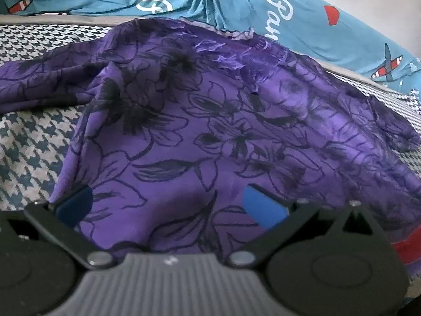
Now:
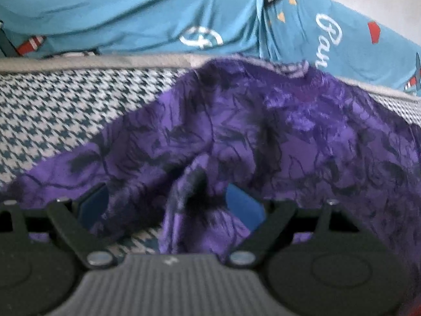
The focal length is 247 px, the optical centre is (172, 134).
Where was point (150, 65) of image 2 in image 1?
[107, 24]
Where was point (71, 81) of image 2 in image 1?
[43, 29]
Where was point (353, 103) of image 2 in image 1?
[297, 65]
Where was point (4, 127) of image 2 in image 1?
out of view
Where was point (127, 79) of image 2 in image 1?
[85, 30]
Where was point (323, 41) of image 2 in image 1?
[272, 16]
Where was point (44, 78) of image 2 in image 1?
[24, 27]
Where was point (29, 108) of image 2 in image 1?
[6, 43]
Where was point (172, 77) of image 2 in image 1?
hidden
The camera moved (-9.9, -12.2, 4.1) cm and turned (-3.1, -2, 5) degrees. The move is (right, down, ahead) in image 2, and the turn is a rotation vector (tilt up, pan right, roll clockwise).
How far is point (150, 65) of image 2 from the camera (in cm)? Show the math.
Same point in image 1: (107, 24)
Lens distortion: too large to triangulate
Estimated depth ≈ 40.4 cm
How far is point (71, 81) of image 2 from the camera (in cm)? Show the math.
Same point in image 1: (43, 29)
Lens distortion: too large to triangulate
Estimated depth ≈ 36.2 cm
